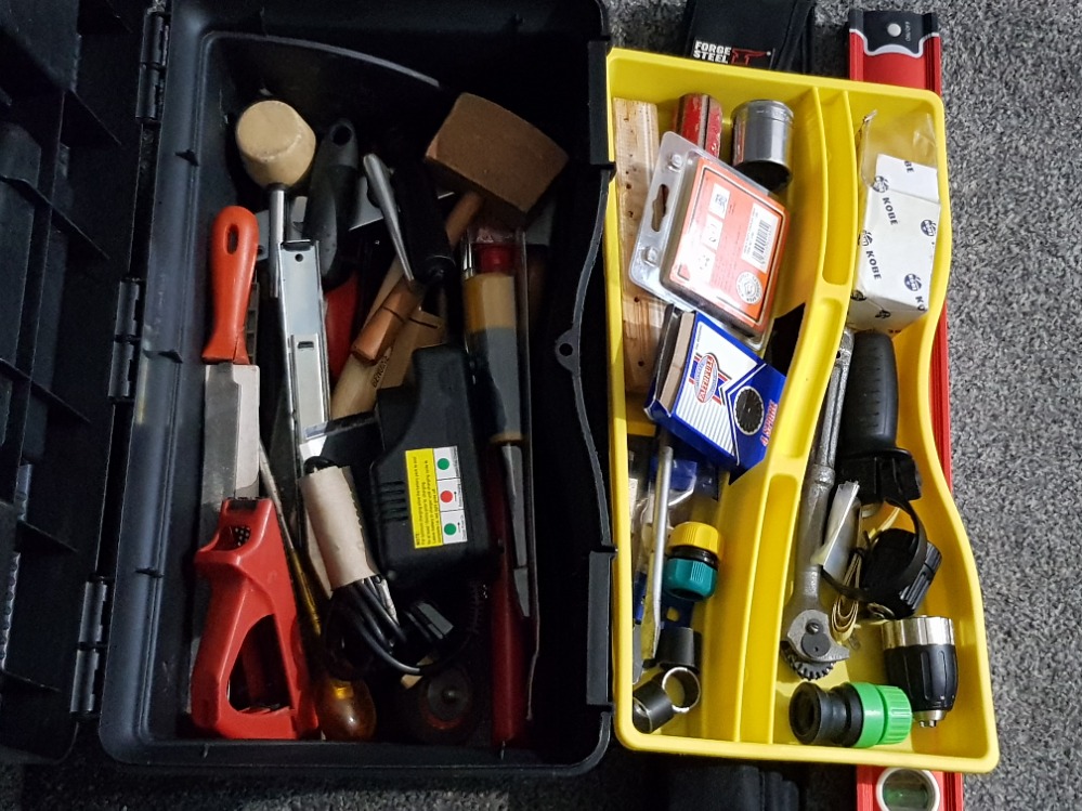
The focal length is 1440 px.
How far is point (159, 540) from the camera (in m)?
0.877
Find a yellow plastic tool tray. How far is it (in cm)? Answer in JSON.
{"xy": [778, 476], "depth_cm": 94.6}
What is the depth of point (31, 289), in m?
0.847
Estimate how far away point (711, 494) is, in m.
0.991
